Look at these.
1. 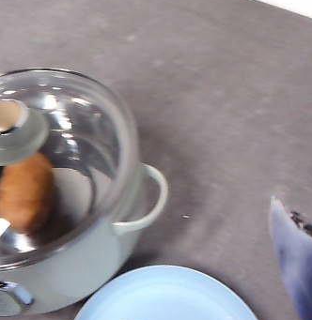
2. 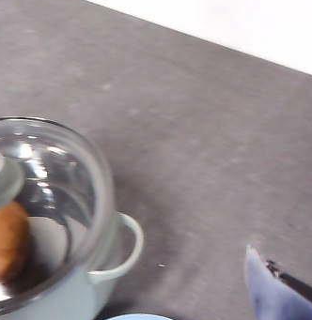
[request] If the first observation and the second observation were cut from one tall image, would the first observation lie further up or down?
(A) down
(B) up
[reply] A
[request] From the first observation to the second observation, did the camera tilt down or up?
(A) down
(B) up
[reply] B
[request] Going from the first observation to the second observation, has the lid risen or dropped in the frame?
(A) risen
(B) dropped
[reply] B
